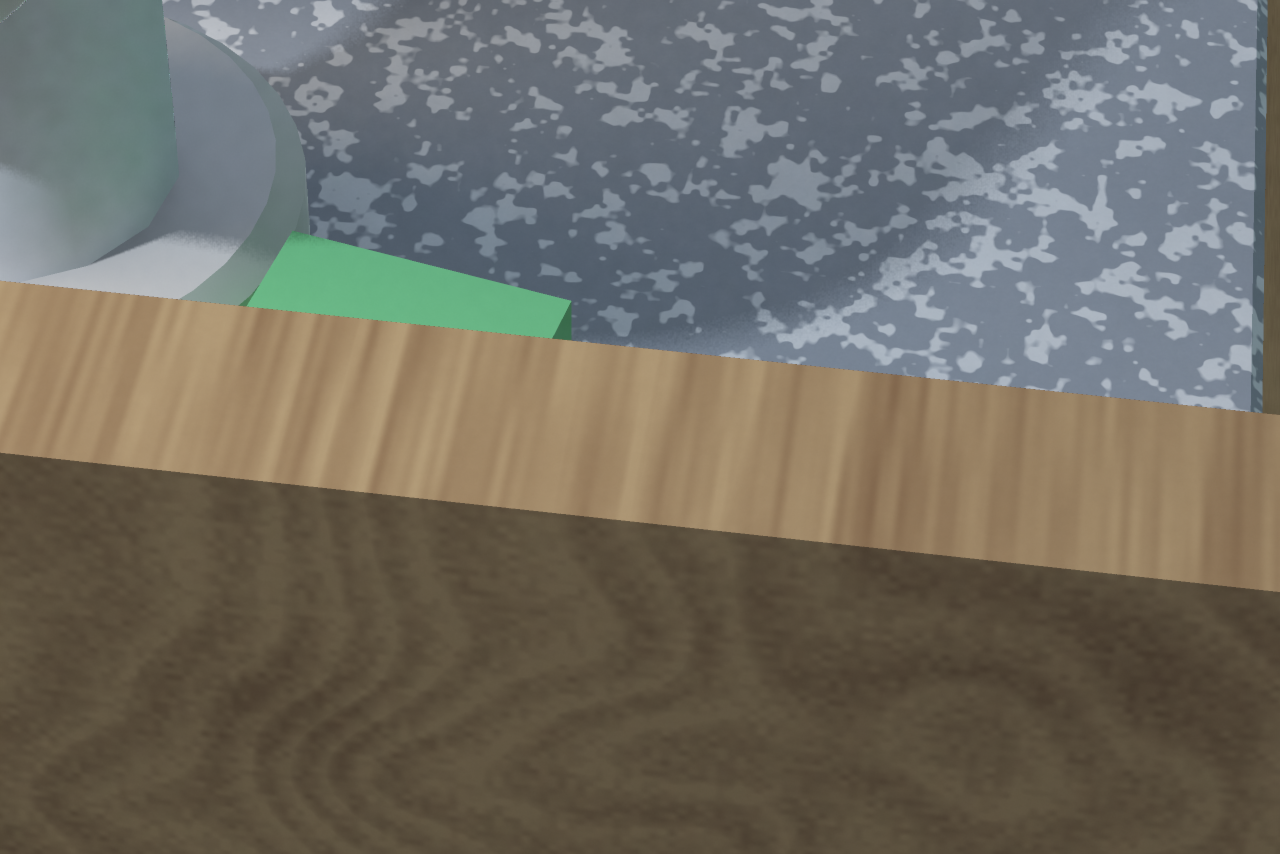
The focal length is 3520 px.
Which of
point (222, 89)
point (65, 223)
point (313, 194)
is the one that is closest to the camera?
point (65, 223)

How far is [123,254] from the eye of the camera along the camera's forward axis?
0.489 metres

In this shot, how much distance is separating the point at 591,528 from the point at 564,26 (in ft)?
0.987

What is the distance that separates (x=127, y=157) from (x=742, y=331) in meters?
0.101

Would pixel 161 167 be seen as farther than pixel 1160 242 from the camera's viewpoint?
No

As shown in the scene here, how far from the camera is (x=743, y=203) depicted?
1.806 ft

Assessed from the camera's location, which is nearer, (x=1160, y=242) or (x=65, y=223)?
(x=65, y=223)

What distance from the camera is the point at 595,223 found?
1.794 feet

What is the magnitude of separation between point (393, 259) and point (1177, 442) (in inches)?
8.06

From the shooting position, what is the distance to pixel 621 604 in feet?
0.967

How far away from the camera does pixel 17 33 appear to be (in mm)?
455

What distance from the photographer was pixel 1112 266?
0.542 metres

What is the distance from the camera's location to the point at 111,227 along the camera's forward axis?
19.19 inches

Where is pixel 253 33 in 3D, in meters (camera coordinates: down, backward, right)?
(-0.064, -0.577, -0.063)

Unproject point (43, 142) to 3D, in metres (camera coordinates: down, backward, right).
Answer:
(-0.038, -0.470, -0.080)

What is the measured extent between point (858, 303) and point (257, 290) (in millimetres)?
103

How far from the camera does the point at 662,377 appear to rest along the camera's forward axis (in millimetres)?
299

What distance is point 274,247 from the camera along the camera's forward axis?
19.50 inches

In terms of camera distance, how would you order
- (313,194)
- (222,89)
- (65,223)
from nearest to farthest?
(65,223) → (222,89) → (313,194)

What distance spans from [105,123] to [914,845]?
20.4 cm

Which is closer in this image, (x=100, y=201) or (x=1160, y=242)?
(x=100, y=201)

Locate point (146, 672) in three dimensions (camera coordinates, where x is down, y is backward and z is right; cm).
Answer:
(2.2, -31.0, -4.3)
